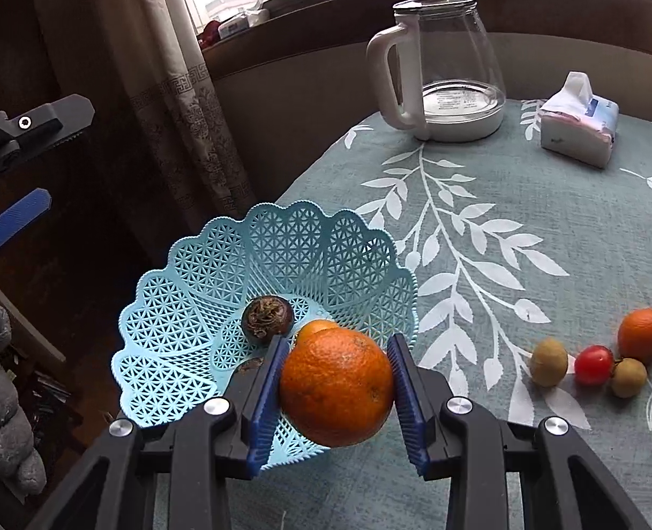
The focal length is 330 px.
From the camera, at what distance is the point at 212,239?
27.9 centimetres

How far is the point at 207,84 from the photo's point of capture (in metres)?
0.798

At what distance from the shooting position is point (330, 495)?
0.159 meters

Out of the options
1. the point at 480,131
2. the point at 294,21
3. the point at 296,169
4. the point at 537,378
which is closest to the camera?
the point at 537,378

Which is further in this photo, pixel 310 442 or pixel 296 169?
pixel 296 169

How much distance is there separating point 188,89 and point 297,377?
0.930 meters

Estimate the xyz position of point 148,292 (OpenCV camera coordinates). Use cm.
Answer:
(-14.7, 2.3, 24.5)

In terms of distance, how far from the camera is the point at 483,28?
0.972 ft

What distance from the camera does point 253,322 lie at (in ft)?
0.768

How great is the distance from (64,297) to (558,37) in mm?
2051

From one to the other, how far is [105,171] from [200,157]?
0.674m

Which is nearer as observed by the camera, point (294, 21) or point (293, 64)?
point (294, 21)

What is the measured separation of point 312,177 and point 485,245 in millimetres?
220

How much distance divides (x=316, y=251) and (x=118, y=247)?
1.612 m

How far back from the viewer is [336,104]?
2.440 feet

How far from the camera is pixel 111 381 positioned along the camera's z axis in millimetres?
1245

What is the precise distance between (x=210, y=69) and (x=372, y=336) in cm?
97.8

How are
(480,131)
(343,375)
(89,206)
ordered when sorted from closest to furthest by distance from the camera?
(343,375) → (480,131) → (89,206)

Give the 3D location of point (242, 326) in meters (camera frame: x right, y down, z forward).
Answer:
(-0.063, 0.046, 0.240)

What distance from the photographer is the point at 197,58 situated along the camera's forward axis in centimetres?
74.7

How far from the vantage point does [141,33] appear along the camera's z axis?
0.700m

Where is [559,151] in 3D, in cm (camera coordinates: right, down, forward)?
(28.0, -13.6, 30.7)

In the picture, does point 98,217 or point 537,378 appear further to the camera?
point 98,217
